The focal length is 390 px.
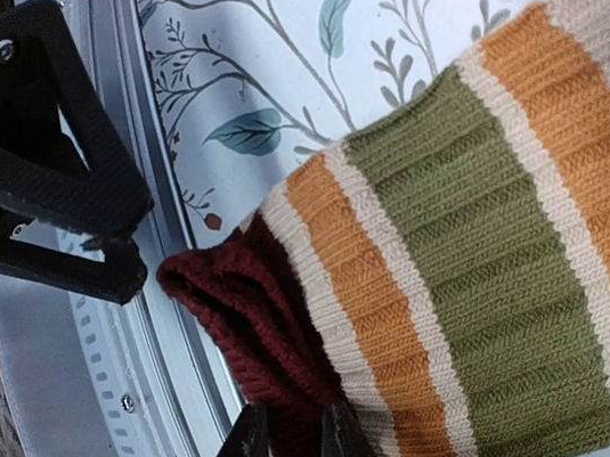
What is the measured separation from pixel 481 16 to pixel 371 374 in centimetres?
8.8

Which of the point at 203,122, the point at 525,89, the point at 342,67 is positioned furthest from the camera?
the point at 203,122

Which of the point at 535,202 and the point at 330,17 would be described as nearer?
the point at 535,202

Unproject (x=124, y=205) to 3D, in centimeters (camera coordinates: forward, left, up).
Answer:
(8.4, 4.2, 0.5)

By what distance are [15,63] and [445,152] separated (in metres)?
0.112

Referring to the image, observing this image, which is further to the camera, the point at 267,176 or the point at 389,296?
the point at 267,176

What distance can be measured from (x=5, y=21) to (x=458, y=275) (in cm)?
13.0

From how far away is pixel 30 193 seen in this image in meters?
0.072

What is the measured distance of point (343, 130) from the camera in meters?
0.100

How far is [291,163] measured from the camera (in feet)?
0.363

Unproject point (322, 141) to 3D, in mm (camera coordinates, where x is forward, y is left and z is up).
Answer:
(104, -5, 24)

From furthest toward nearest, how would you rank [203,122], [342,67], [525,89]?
[203,122] → [342,67] → [525,89]

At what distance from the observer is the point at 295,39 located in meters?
0.108

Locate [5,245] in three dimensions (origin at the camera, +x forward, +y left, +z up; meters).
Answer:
(0.107, 0.104, -0.007)

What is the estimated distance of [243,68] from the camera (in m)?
0.120

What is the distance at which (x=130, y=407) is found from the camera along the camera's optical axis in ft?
0.526

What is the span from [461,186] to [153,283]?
0.128 meters

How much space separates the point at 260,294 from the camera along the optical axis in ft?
0.321

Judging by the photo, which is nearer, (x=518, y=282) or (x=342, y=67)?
(x=518, y=282)

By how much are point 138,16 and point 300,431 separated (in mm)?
190

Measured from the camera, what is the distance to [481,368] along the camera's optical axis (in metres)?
0.071

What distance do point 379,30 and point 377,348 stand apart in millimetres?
80

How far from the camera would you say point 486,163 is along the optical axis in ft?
0.224
